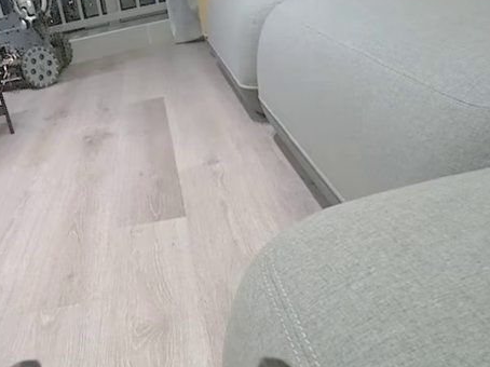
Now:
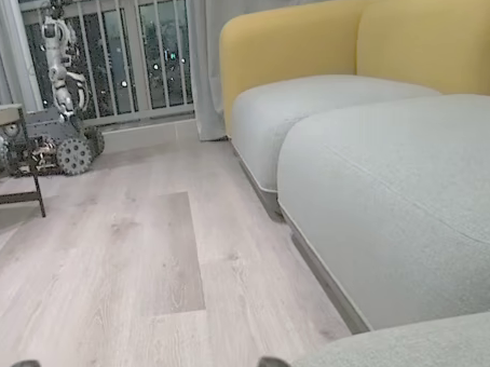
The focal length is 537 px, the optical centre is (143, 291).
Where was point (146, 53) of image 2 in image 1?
out of view
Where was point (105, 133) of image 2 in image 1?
[72, 40]
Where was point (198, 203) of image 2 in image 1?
[174, 108]
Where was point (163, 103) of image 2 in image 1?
[133, 3]
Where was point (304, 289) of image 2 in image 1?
[287, 188]
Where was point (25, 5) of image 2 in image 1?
out of view
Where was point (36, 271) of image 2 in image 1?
[7, 189]
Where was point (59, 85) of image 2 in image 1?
out of view
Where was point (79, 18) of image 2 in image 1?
out of view
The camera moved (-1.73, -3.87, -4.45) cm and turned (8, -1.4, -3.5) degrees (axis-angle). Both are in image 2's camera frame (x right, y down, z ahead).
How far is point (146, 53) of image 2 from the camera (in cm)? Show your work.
In image 1: out of view, so can't triangulate
Estimated depth ≈ 368.2 cm
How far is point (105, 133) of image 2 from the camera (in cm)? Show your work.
In image 1: (72, 40)
Lens distortion: small
With the camera's turn undone = (72, 40) rotated by (-8, 1.4, 3.5) degrees = (101, 124)
Parallax in y = 124 - 133 = -9 px, too small to triangulate
Estimated depth ≈ 369.8 cm
